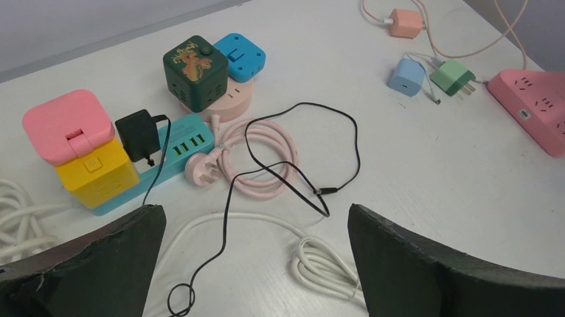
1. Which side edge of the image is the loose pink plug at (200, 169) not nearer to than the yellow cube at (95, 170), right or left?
Left
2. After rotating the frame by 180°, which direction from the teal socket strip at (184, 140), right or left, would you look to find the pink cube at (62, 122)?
Right
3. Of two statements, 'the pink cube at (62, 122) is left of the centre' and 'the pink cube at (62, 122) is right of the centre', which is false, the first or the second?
The second
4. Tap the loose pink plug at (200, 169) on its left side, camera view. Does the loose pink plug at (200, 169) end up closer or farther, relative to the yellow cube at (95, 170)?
Farther
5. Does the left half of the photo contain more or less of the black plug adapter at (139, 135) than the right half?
More
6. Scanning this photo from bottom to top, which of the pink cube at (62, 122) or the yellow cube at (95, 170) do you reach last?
The pink cube
